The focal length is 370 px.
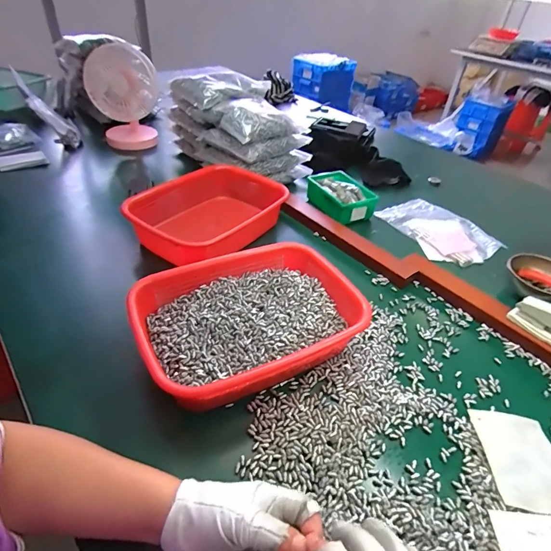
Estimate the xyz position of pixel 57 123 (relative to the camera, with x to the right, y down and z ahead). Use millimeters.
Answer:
(-555, -386, 941)

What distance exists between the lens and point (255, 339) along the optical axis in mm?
479

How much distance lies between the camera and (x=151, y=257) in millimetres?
694

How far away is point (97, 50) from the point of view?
0.885 meters

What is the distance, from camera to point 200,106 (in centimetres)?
82.5

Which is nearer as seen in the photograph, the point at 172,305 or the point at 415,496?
the point at 415,496

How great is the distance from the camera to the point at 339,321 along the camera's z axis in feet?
1.736

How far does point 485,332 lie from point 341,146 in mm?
652

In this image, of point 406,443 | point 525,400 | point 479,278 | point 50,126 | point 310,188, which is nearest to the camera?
point 406,443

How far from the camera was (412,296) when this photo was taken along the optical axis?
2.031 ft

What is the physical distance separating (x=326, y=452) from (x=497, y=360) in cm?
30.0

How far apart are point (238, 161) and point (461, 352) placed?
577 mm

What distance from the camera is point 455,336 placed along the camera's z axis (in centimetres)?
56.1

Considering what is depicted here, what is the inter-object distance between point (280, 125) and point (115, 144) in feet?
1.548

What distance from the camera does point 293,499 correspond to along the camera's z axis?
0.304 meters

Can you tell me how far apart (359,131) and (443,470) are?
1.018m

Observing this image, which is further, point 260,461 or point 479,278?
point 479,278

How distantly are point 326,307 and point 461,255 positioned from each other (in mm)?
348

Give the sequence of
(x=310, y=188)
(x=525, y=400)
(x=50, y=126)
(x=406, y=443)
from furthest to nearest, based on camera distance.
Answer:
1. (x=50, y=126)
2. (x=310, y=188)
3. (x=525, y=400)
4. (x=406, y=443)

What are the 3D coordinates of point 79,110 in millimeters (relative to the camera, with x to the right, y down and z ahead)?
(-603, -508, 1141)

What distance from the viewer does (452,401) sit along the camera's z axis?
467 millimetres

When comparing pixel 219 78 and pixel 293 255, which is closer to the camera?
pixel 293 255

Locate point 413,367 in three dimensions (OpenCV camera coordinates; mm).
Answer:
(189, 125, 506)
